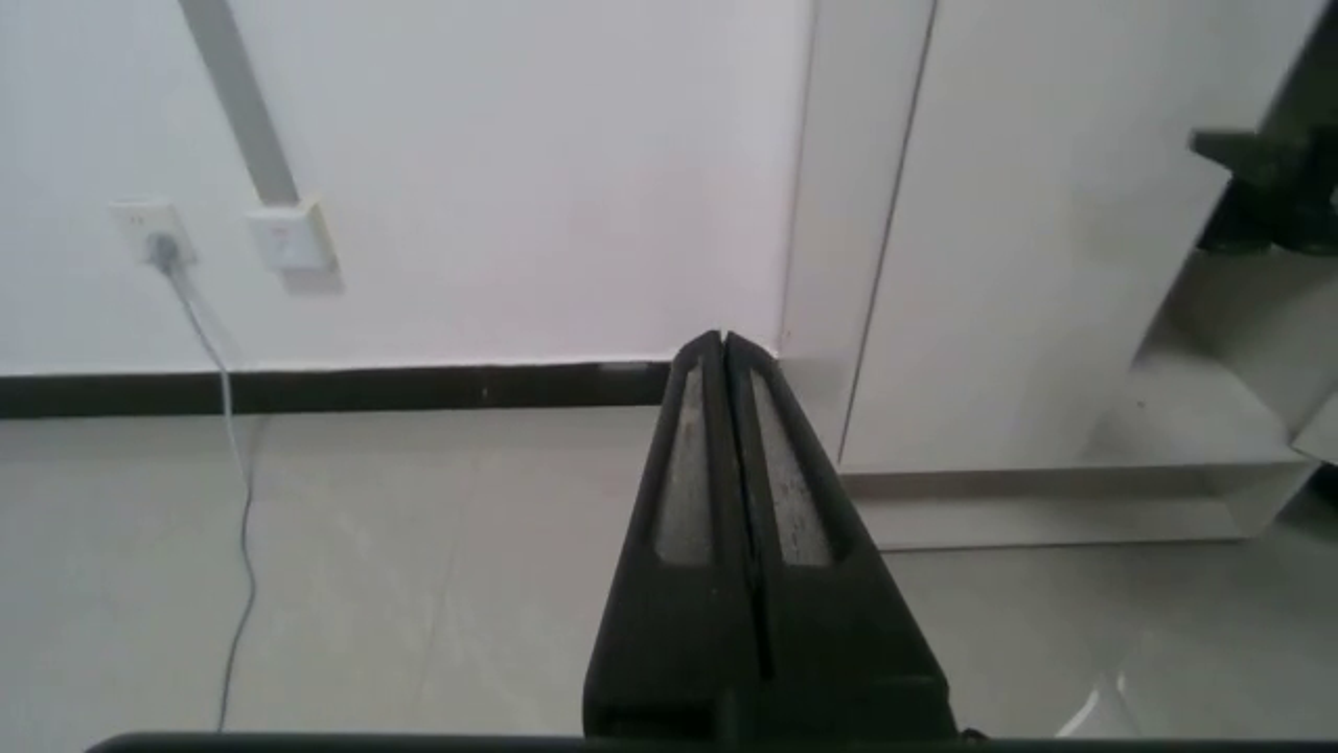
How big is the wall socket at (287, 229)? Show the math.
True size ~ 6.8 cm
Edge pixels: (280, 205), (301, 272)
Size in the image = sqrt((301 - 280)**2 + (272 - 205)**2) = 70 px
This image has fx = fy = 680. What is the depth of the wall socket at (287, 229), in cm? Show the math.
Depth = focal length * true size / size in the image = 680 * 6.8 / 70 = 66.1 cm
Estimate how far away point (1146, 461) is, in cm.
59.9
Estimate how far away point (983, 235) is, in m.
0.452
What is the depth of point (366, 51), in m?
0.577
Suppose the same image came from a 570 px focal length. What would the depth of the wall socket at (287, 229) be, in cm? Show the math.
Depth = focal length * true size / size in the image = 570 * 6.8 / 70 = 55.4 cm
